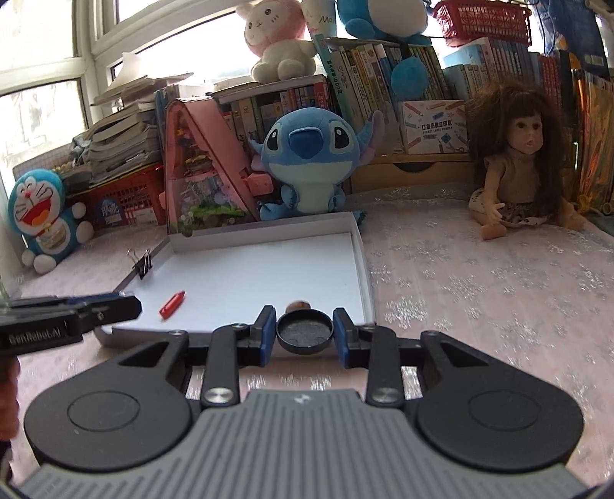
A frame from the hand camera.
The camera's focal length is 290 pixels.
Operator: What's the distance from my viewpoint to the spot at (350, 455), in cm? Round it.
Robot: 4 cm
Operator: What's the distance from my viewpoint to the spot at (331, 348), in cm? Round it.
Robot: 22 cm
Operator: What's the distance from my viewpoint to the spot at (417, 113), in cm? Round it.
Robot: 43 cm
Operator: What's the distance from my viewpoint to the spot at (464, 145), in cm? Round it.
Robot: 44 cm
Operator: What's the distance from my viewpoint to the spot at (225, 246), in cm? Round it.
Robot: 44 cm
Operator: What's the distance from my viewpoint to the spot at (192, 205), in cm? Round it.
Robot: 47 cm
